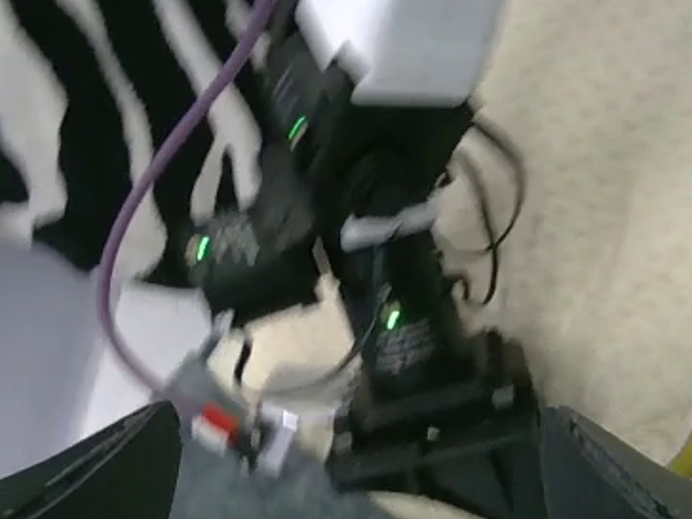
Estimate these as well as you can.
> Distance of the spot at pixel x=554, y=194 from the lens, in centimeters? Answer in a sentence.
The range from the camera to the spot at pixel x=554, y=194 is 43.6 cm.
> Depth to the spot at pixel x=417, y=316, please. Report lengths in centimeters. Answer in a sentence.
Measured from the camera, the spot at pixel x=417, y=316 is 33.9 cm away.
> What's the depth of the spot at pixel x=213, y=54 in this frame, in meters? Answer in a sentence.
From the lens, the spot at pixel x=213, y=54 is about 0.603 m away.
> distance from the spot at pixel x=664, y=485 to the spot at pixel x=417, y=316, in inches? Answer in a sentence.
The actual distance between the spot at pixel x=664, y=485 and the spot at pixel x=417, y=316 is close to 9.6 in.
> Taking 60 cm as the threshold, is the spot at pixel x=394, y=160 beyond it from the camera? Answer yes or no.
no
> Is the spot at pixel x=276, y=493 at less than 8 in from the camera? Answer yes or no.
no
